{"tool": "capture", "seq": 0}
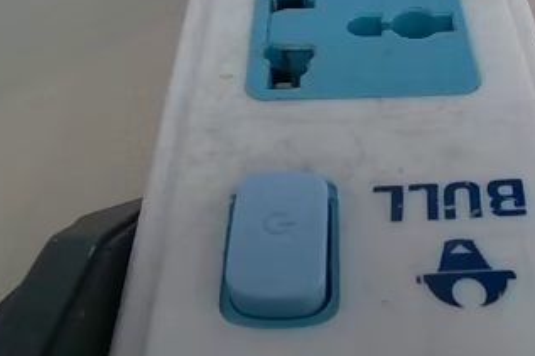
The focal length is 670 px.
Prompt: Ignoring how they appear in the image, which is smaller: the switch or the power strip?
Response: switch

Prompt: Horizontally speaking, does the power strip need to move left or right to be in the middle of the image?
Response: left

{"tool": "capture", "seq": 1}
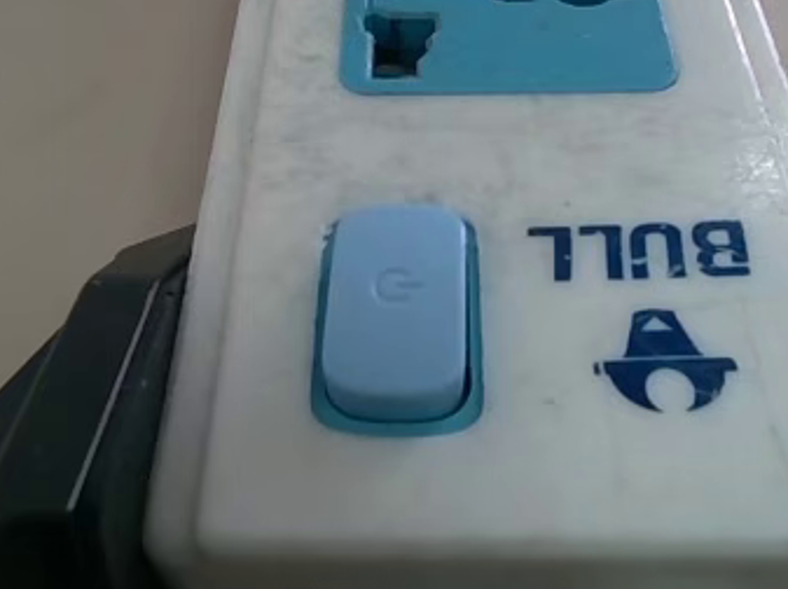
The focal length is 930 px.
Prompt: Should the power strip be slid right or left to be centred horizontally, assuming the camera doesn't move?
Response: left

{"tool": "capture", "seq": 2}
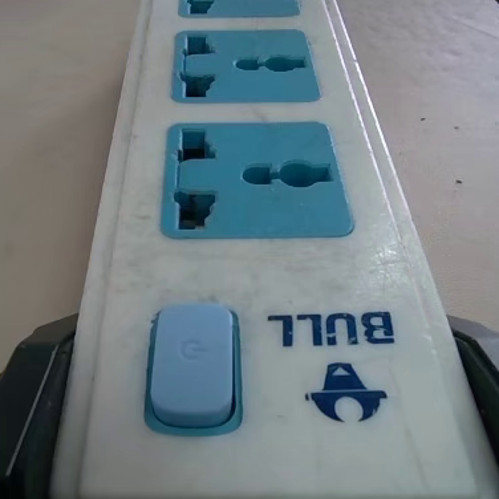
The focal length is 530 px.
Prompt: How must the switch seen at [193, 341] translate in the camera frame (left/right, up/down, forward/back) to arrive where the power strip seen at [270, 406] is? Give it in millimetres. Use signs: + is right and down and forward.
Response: [10, 8, -3]

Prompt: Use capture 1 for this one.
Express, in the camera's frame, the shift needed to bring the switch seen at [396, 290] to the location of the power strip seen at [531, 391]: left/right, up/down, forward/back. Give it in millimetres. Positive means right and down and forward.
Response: [10, 7, -3]

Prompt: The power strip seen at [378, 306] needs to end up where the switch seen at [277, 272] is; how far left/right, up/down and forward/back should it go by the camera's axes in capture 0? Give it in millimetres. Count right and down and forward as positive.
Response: [-10, -3, 0]

